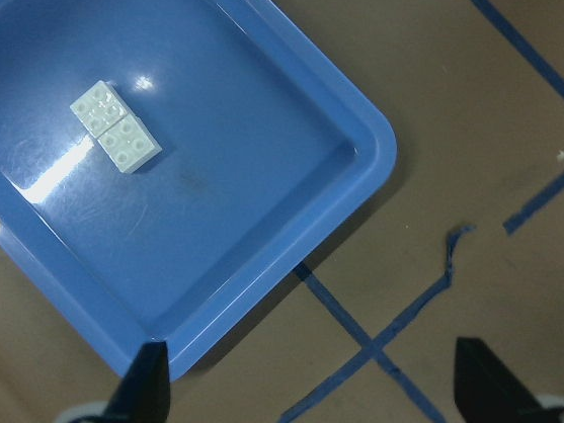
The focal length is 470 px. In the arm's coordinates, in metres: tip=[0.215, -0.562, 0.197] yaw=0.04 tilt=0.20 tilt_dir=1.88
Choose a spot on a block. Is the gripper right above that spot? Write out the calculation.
Block: pixel (129, 144)
Spot straight below the gripper: (305, 276)
Gap right in the image: about -0.129 m
Gap up in the image: about 0.101 m
Image right, in the arm's axes = (cos(yaw), sin(yaw)) = (cos(0.04), sin(0.04)) = (0.999, 0.040)
Image up, in the arm's axes = (-sin(yaw), cos(yaw)) = (-0.040, 0.999)
Move = gap right * image right + gap up * image up = -0.129 * (0.999, 0.040) + 0.101 * (-0.040, 0.999) = (-0.133, 0.096) m
Target = tip + move = (0.215, -0.562) + (-0.133, 0.096) = (0.082, -0.466) m
Distance to move = sqrt((-0.133)^2 + 0.096^2) = 0.164 m
Lined up (within 0.02 m)? 0.164 >= 0.02, so no
